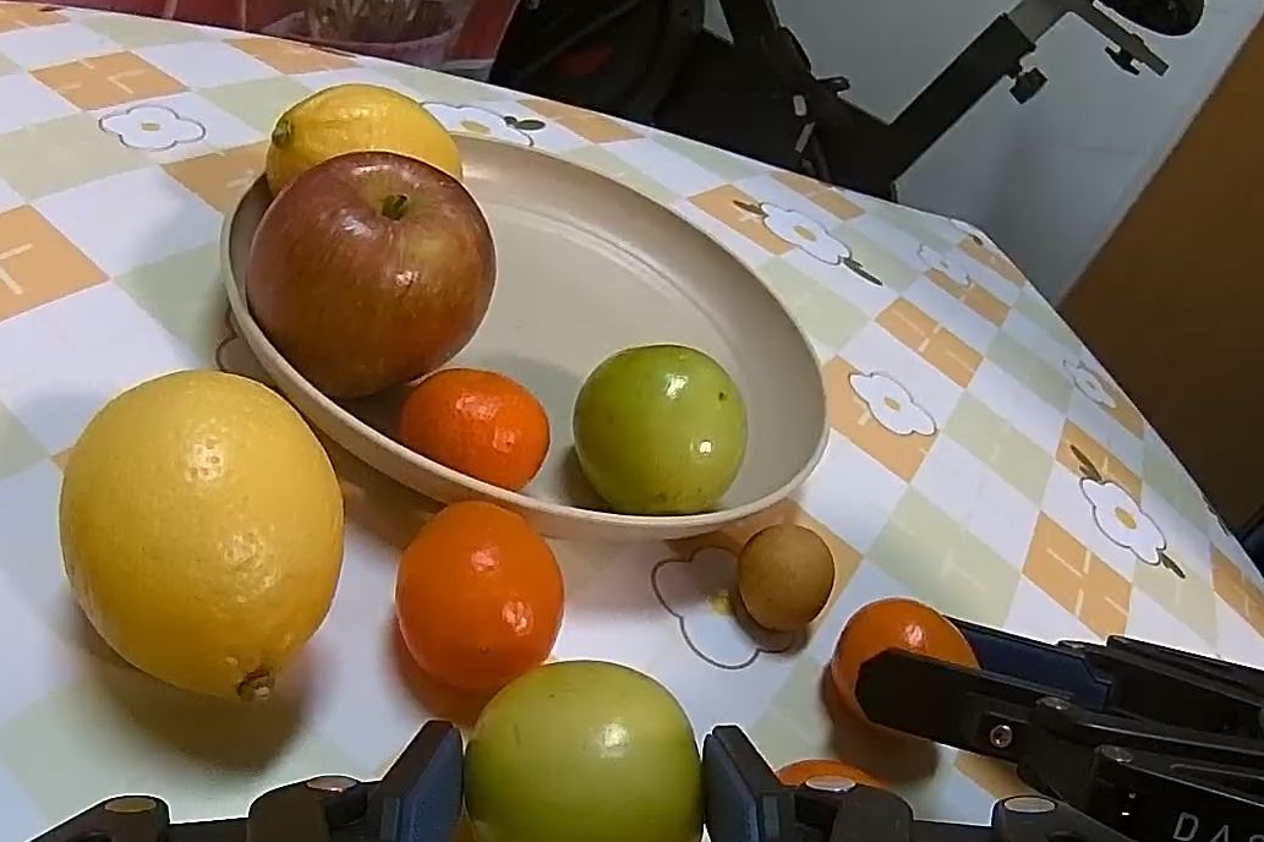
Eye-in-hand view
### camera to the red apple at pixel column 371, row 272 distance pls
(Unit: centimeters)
20.1 centimeters

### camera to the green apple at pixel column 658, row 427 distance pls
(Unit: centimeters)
22.7 centimeters

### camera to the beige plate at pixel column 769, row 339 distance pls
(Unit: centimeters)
32.1 centimeters

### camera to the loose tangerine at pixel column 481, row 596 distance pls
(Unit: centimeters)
18.4 centimeters

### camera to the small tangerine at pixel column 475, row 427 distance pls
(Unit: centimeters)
21.6 centimeters

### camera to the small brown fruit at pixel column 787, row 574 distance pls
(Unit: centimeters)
23.7 centimeters

